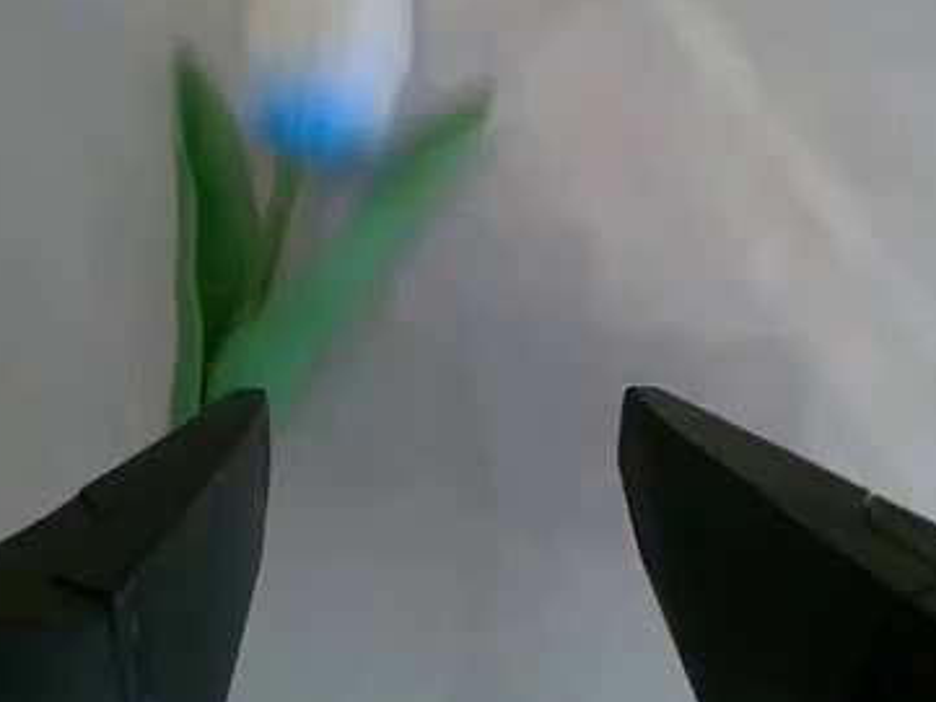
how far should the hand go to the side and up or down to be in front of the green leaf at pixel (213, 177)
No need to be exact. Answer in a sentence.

Relative to where the gripper currently aims, the green leaf at pixel (213, 177) lies 4 cm to the left and 1 cm up.

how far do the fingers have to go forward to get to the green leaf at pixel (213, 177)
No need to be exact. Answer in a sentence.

To be level with the green leaf at pixel (213, 177), the gripper must still advance 8 cm.

